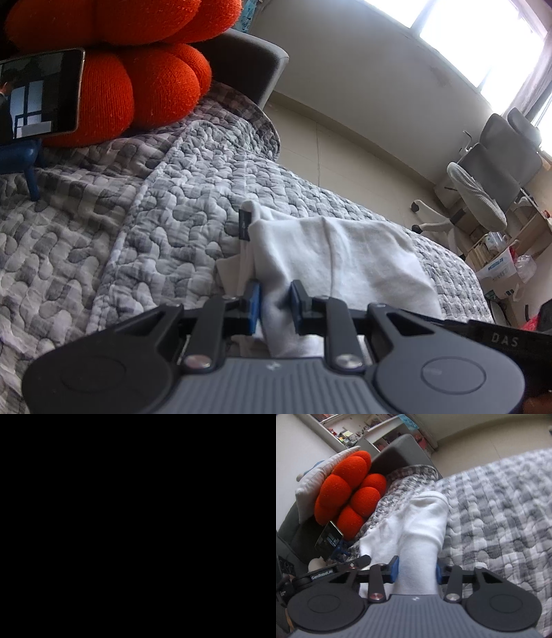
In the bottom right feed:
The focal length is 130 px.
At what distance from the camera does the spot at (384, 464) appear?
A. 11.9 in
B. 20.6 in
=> B. 20.6 in
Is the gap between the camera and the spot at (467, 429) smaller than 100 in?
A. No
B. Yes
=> B. Yes
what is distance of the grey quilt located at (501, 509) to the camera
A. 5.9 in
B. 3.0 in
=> A. 5.9 in
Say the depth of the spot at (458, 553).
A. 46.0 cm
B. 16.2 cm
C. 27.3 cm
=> B. 16.2 cm
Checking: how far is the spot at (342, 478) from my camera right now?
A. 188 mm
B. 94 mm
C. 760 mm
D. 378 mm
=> D. 378 mm
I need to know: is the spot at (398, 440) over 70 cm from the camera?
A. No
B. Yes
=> A. No
